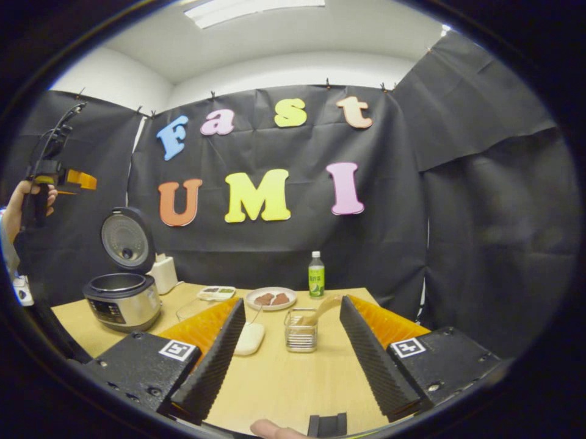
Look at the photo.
The distance from the camera to the white box at pixel column 163, row 272 comes out to 695 mm.
The depth gap between the white dish at pixel column 249, row 338 and the farther green bottle at pixel column 315, row 276 is 324 mm.
The estimated depth of the small tray at pixel column 218, row 292 from the camera is 729 mm.
As the crow flies, the white dish at pixel column 249, row 338 to the white box at pixel column 163, row 272 is 569 mm.
Looking at pixel column 291, row 260 and the wooden spoon at pixel column 322, row 306, the one further back is pixel column 291, row 260.
From where the picture was taken, pixel column 161, row 105 is about 1250 mm away.
The depth at pixel column 326, row 237 is 930 mm.
The distance separating the small tray at pixel column 218, row 292 and the green bottle at pixel column 315, row 276 is roughly 415 mm.
